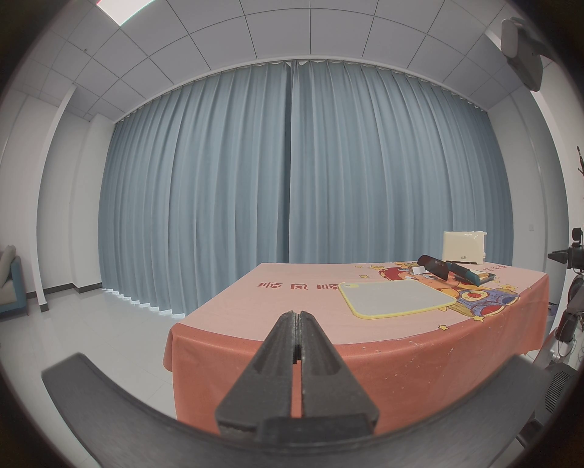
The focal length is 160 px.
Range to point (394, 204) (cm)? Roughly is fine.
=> 118
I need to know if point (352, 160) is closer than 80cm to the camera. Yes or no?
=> no
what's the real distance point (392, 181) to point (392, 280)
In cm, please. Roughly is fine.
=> 108
